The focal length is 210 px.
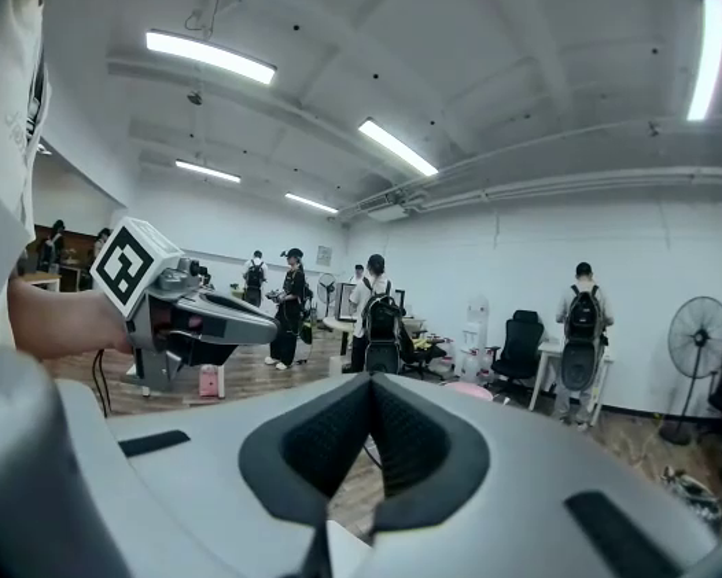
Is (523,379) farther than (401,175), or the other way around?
(401,175)

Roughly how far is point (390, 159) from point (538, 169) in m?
2.258

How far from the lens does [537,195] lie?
2.244 m

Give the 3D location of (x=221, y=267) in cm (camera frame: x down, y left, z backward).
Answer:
(-48.4, 331.2, -443.4)

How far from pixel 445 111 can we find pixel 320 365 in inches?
154.82

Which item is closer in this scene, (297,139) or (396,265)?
(297,139)

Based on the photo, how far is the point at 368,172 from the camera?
369.3 cm

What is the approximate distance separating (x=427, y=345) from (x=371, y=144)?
311.6 centimetres

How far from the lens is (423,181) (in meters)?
3.167

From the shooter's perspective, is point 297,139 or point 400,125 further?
point 297,139

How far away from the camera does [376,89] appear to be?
192.5cm

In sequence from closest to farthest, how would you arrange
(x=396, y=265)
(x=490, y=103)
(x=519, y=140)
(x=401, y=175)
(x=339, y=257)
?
(x=490, y=103), (x=519, y=140), (x=401, y=175), (x=396, y=265), (x=339, y=257)

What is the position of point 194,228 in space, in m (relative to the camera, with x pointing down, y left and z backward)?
(-1.335, 3.868, -3.982)

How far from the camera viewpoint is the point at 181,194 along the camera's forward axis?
3718 millimetres

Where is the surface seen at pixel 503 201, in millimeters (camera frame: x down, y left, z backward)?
(-1352, -2214, -2677)

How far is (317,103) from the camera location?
2.206 m

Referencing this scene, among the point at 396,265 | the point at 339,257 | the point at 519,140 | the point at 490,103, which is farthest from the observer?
the point at 339,257

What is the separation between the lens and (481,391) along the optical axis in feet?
2.893

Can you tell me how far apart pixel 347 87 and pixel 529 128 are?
99.02 inches

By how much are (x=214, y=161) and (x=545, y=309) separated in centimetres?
649.6

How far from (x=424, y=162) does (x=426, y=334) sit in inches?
100.00

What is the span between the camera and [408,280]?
4.082m

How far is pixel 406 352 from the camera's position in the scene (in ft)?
8.617
